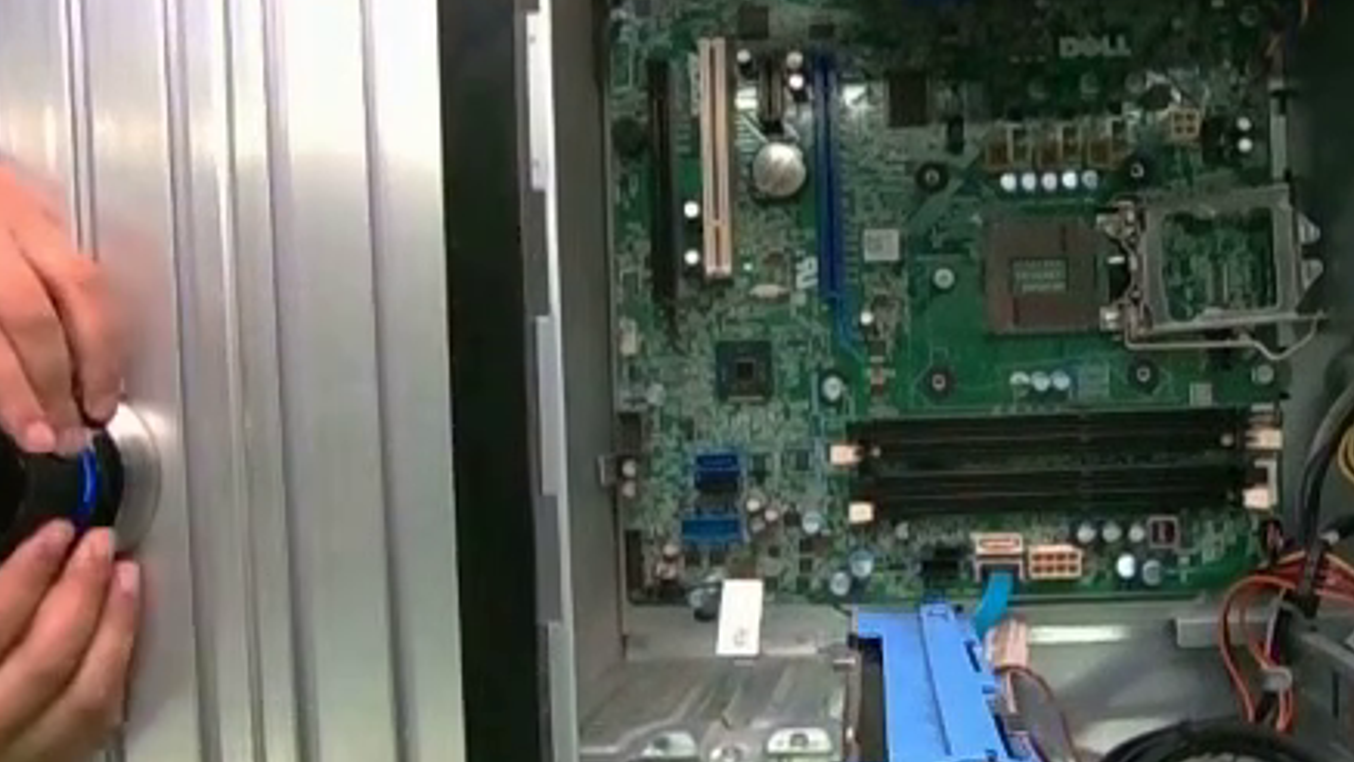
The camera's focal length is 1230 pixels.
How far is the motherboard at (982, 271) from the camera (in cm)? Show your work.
Physical span ≈ 24.5 cm
Opposite edges: (614, 277), (1299, 267)
Span in pixels = sqrt((1299 - 614)^2 + (277 - 267)^2) = 685 px
Distance = focal length * physical span / span in pixels = 1230 * 24.5 / 685 = 44.0 cm
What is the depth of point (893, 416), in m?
0.450
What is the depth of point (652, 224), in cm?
45.0
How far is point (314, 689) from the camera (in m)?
0.479
